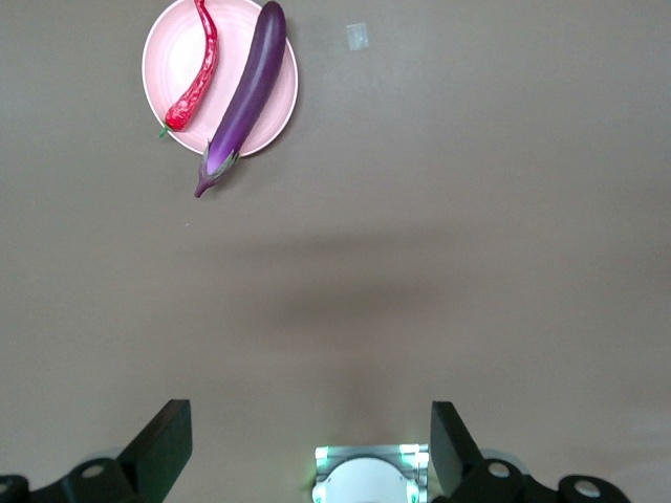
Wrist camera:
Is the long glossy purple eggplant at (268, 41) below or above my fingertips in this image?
In the image, the long glossy purple eggplant at (268, 41) is above the fingertips.

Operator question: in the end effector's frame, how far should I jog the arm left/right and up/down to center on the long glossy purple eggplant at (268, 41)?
Move the gripper 71 mm to the left and 284 mm up.

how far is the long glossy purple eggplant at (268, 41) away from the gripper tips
About 441 mm straight-line.

